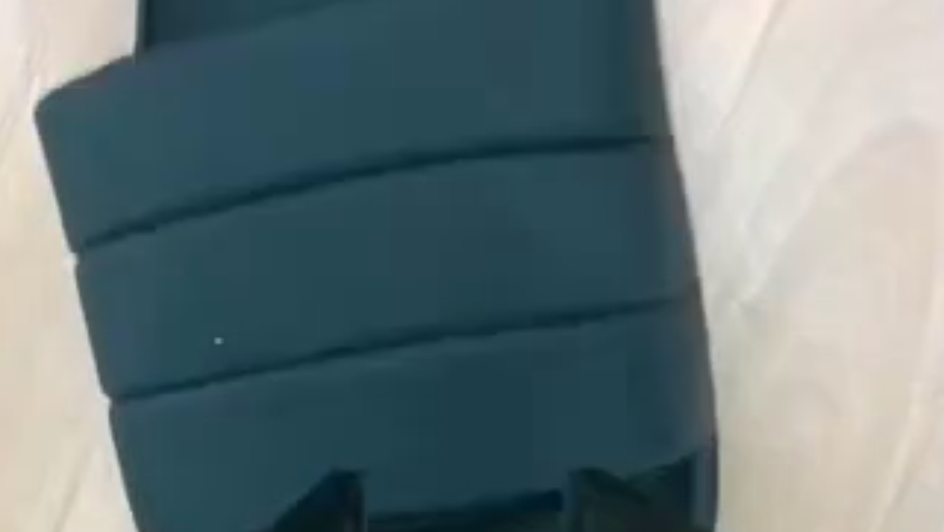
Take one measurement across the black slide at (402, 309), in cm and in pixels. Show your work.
Real size ≈ 9.5 cm
Edge pixels: (98, 359), (693, 263)
Apparent size = √((693 - 98)² + (359 - 263)²) = 603 px
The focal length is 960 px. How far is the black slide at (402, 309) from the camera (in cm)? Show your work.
Depth = focal length × real size / apparent size = 960 × 9.5 / 603 = 15.1 cm
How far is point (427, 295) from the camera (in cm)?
14.1
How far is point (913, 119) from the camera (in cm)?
17.3
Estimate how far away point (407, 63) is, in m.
0.139
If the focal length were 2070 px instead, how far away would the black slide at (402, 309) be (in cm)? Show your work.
Depth = focal length × real size / apparent size = 2070 × 9.5 / 603 = 32.6 cm
